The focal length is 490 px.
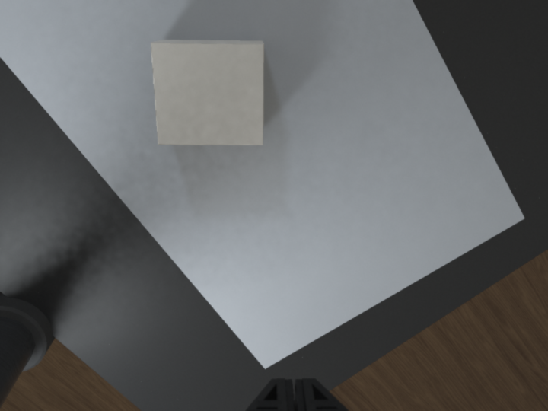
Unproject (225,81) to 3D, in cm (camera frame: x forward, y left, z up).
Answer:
(41.4, 4.1, 10.5)

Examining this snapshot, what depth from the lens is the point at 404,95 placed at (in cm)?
48.8

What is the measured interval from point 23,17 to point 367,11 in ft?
1.04

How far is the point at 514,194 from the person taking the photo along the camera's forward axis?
531 millimetres

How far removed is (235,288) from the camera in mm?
557

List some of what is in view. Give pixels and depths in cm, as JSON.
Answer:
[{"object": "box", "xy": [208, 91], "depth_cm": 41.6}]

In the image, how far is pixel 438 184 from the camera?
1.716ft

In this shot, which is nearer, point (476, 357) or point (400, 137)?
point (400, 137)

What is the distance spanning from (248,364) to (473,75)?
41.2 cm

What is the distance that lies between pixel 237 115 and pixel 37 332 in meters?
0.34

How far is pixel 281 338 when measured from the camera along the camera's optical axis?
1.915 ft

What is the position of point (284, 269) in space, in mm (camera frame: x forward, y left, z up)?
(551, -12, -72)

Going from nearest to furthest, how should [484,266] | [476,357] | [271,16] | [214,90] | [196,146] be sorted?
[214,90] < [271,16] < [196,146] < [484,266] < [476,357]

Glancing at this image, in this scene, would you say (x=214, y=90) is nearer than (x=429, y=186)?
Yes

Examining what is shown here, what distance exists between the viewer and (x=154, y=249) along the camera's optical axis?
0.54 m

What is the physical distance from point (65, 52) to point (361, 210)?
335 millimetres

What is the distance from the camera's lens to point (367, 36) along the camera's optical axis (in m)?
0.47

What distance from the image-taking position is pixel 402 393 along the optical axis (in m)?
1.72
